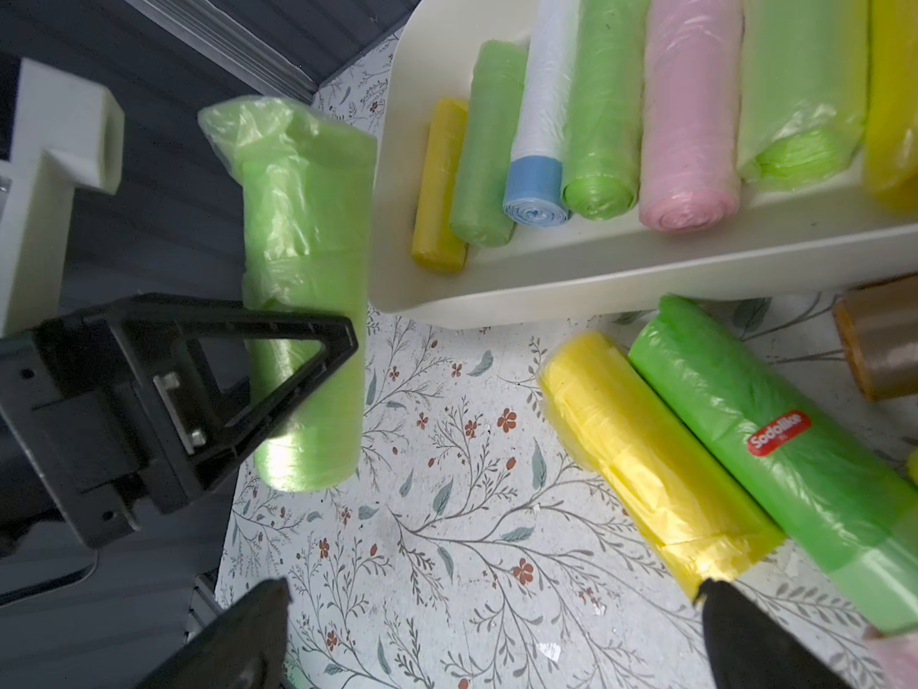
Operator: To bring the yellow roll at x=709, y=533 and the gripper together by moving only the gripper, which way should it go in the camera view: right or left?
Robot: right
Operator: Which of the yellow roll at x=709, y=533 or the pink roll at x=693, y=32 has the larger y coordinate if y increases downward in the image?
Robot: the yellow roll
